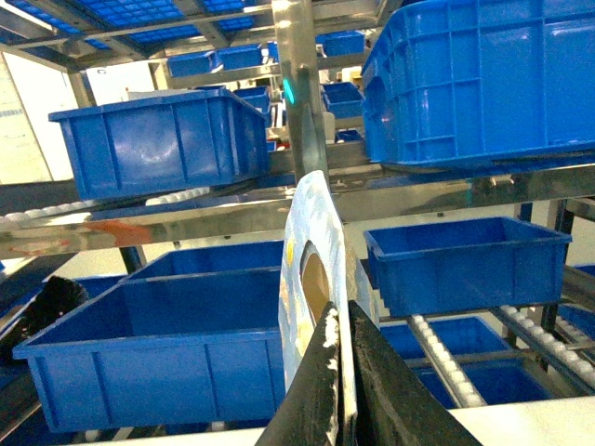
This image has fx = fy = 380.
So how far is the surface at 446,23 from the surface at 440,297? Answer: 0.719m.
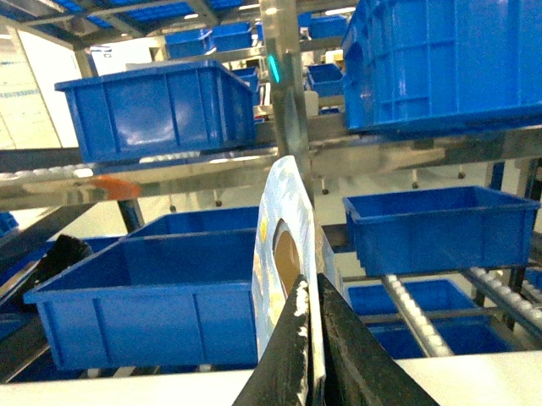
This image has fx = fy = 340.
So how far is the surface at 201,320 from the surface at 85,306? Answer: 0.218m.
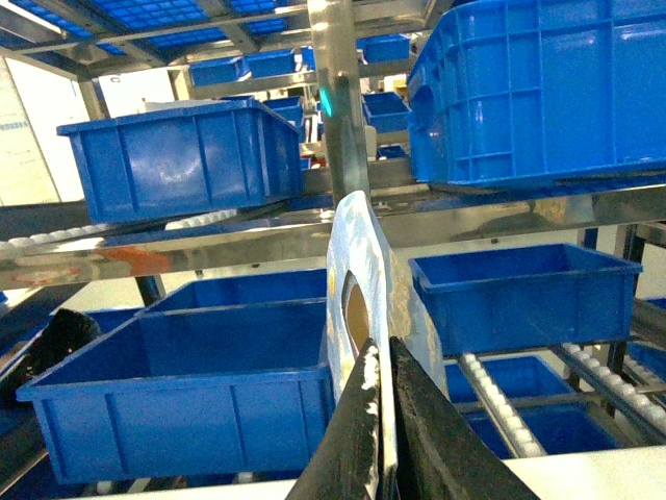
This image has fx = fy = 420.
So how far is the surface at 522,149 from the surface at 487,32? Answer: 0.112m.
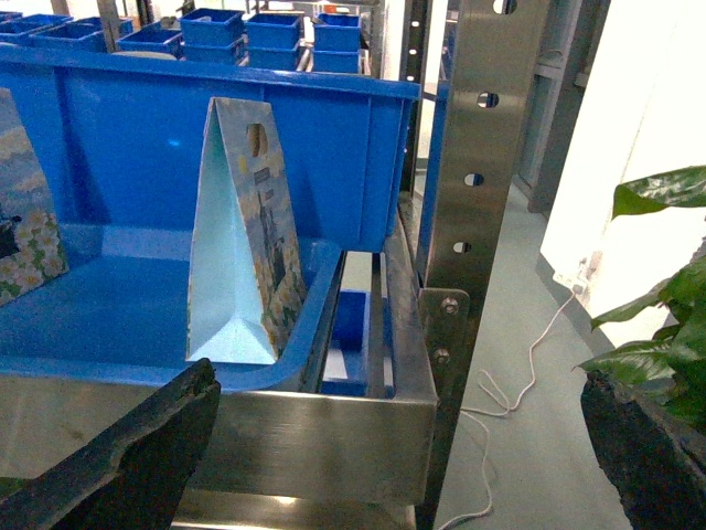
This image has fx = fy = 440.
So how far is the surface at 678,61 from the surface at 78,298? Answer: 1.518m.
